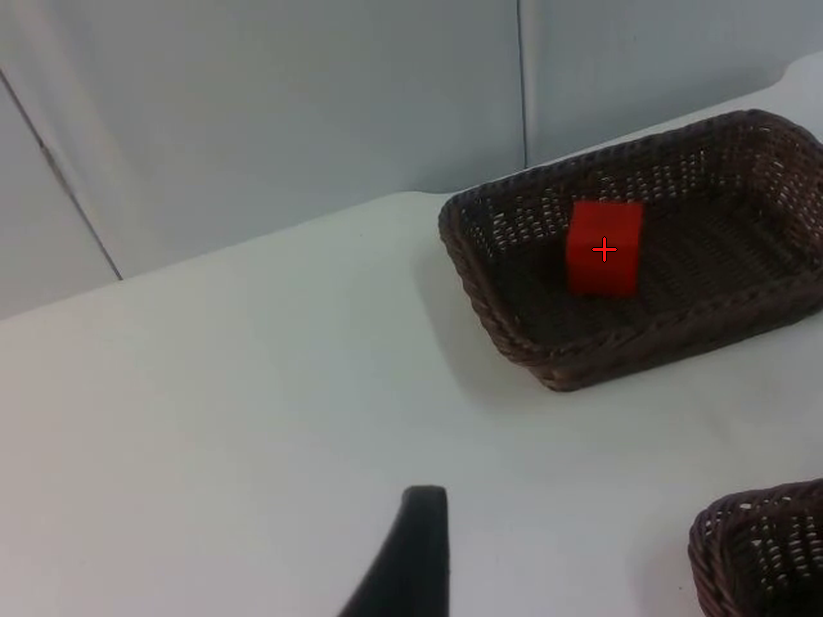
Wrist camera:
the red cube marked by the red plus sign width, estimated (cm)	4.9
